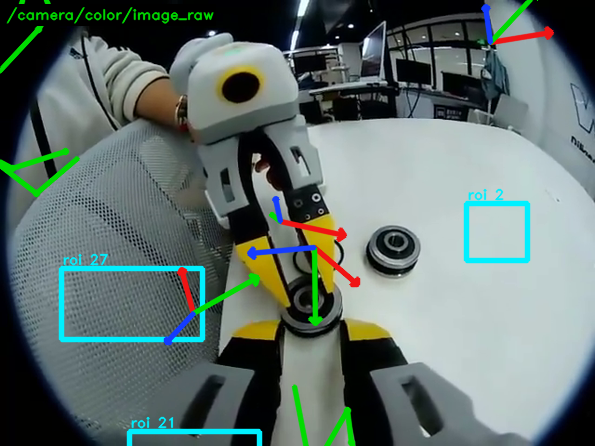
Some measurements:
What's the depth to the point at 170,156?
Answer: 20.5 cm.
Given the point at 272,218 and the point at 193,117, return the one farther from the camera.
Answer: The point at 272,218.
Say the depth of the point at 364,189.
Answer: 23.3 cm.
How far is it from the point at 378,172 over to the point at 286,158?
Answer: 17.8 cm.
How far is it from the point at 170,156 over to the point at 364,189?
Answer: 25.9 cm.
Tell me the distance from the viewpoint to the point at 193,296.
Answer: 18.6 cm.
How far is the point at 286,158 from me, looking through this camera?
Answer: 12.7 cm.
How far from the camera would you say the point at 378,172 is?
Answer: 25.9 cm.
